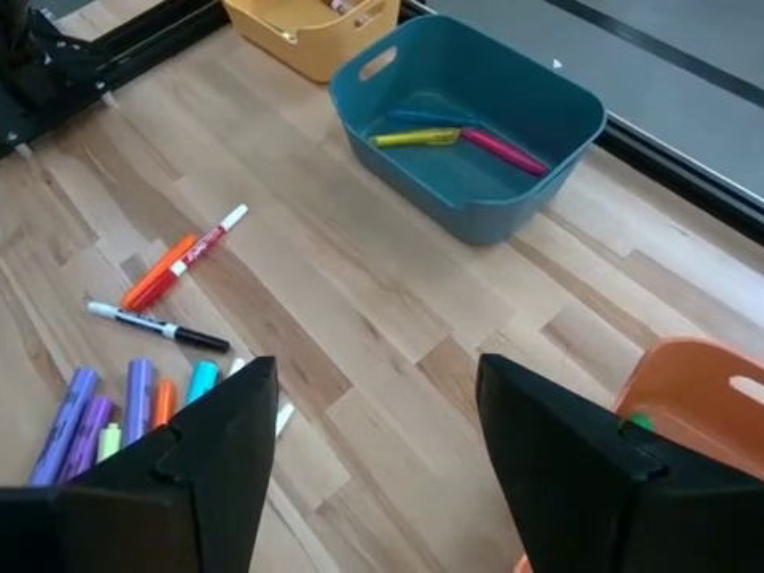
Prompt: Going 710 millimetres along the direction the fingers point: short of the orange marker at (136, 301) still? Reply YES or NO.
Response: NO.

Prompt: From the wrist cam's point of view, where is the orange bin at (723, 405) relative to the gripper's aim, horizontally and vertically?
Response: 238 millimetres right, 129 millimetres down.

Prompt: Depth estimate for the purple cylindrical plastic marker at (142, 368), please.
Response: 406 millimetres.

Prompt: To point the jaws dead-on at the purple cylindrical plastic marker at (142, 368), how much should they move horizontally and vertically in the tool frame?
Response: 162 millimetres left, 147 millimetres down.

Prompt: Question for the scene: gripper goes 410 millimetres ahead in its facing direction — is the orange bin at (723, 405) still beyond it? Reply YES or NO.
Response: NO.

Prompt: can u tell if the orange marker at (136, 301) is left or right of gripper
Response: Left.

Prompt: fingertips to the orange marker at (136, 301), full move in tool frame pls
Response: 182 millimetres left, 112 millimetres down, 315 millimetres forward.

